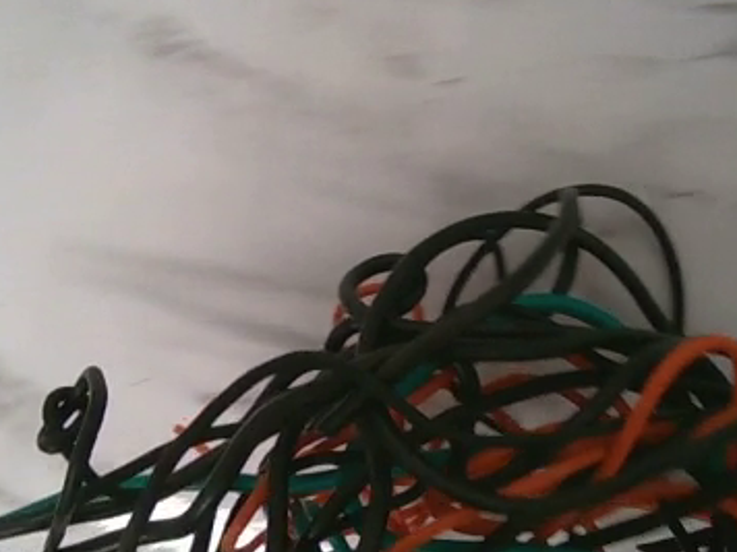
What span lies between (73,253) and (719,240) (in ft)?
0.378

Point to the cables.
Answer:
(545,424)

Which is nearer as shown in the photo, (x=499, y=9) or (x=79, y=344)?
(x=499, y=9)

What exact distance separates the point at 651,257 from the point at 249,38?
77 mm

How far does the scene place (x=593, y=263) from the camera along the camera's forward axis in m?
0.133

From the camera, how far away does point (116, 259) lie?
15.5 centimetres

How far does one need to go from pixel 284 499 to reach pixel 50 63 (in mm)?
94

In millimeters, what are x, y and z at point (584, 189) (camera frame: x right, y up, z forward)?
(35, 14, 131)

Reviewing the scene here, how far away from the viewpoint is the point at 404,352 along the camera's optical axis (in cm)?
11.2

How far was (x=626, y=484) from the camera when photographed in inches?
4.18

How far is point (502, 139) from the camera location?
13.5 centimetres

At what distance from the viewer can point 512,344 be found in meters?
0.115

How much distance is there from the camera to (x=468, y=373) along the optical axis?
125mm

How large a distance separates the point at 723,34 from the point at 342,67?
0.197 ft

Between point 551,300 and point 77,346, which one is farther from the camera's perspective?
point 77,346

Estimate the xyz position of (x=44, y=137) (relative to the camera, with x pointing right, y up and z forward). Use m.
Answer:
(-0.061, 0.026, 0.155)

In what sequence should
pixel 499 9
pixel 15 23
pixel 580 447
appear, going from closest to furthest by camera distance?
pixel 580 447 → pixel 499 9 → pixel 15 23

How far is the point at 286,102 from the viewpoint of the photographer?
143 mm
